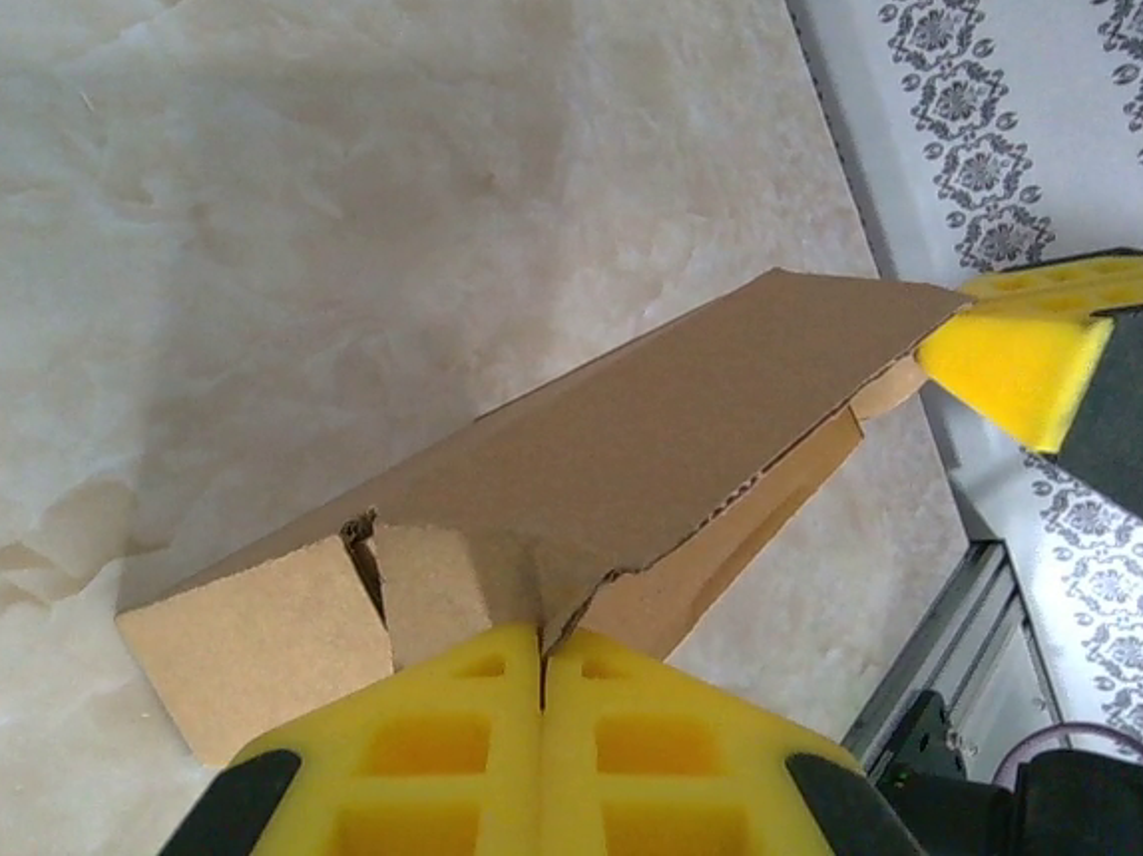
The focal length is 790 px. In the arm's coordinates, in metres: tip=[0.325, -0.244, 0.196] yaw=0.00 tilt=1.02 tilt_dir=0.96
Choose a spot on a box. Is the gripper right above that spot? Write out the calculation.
Box: pixel (608, 498)
Where the gripper would land: (304, 660)
Gap right in the picture ~ 0.005 m
Gap up in the picture ~ 0.021 m
Picture right, in the arm's axes = (cos(yaw), sin(yaw)) = (cos(0.00), sin(0.00)) = (1.000, 0.000)
Picture up, in the arm's axes = (-sin(yaw), cos(yaw)) = (0.000, 1.000)
Move = gap right * picture right + gap up * picture up = 0.005 * (1.000, 0.000) + 0.021 * (0.000, 1.000) = (0.005, 0.021) m
New position = tip + move = (0.325, -0.244) + (0.005, 0.021) = (0.330, -0.223) m
Length of the move = sqrt(0.005**2 + 0.021**2) = 0.022 m
Lined up (within 0.02 m)? 0.022 >= 0.02, so no
